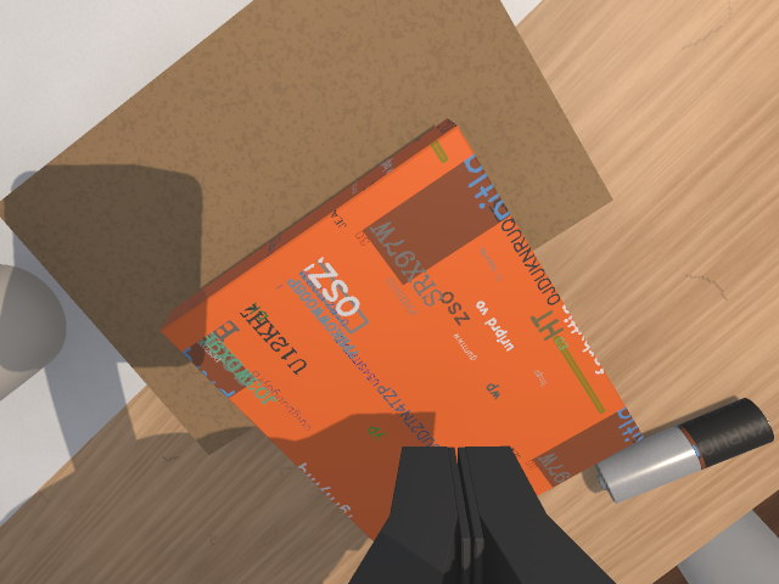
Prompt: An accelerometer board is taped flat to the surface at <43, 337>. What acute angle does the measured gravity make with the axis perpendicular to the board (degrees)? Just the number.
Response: 88

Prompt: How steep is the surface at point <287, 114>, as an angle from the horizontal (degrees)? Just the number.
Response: 0

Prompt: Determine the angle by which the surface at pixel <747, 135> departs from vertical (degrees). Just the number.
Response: 90

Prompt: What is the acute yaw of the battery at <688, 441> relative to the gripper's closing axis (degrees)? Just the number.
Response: 25

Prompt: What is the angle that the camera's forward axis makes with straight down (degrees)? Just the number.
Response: 17

